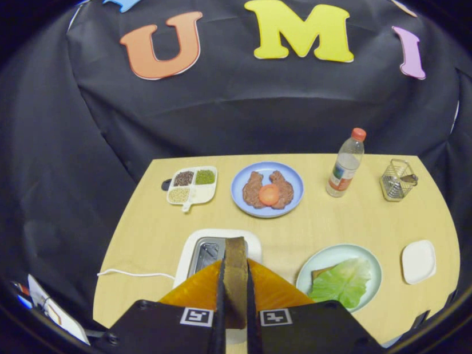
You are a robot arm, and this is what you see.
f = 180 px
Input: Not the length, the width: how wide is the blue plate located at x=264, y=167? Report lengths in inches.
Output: 8.2 inches.
